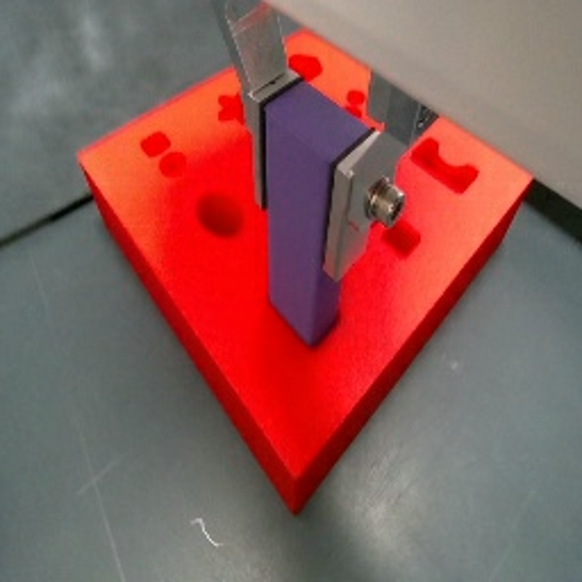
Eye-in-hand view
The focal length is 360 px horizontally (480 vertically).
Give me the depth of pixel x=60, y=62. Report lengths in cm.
Estimated at 28.6 centimeters.

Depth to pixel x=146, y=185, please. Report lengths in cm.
About 23.8 centimeters.

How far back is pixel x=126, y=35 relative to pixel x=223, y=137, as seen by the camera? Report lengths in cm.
About 4.3 centimeters.

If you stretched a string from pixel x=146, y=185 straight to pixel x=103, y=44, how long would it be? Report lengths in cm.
Somewhere around 13.5 centimeters.

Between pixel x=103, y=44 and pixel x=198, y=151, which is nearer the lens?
Pixel x=198, y=151 is the nearer one.

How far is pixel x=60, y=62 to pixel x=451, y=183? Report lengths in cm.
~31.4 centimeters

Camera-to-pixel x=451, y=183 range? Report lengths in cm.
Close to 25.5 centimeters.

